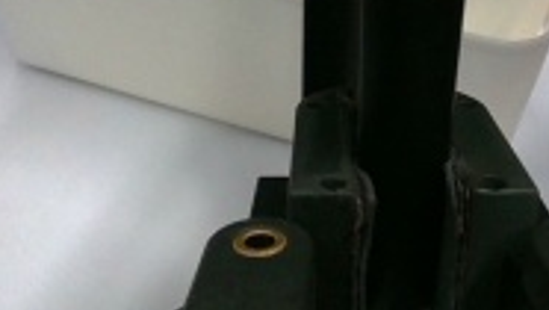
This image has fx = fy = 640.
Operator: Where along the depth axis is the white bin seen at (187,19), counting from the camera? Tell me briefly.
Robot: Looks like 0.270 m.
Operator: Ranking the black phone case seen at (394,90) and the point at (104,296) by distance from the camera, which comes out farther? Tell me briefly.
Robot: Looks like the point at (104,296).
Operator: Estimate how far the point at (163,10) lies from the white bin seen at (187,19) in the physical scene. Tell me briefly.
Robot: Looks like 0.011 m.
Operator: Tell me how far it is between the black phone case seen at (394,90) and the point at (30,146). Tell me briefly.
Robot: I get 0.279 m.
Operator: the camera and the point at (314,160) less than 0.04 m apart?
Robot: no
Operator: Depth comparison between the point at (63,243) and the point at (22,113): which is farther? Tell me briefly.
Robot: The point at (22,113) sits farther back.
Operator: What depth does the camera see the point at (152,249) at? Tell me briefly.
Robot: About 0.280 m.
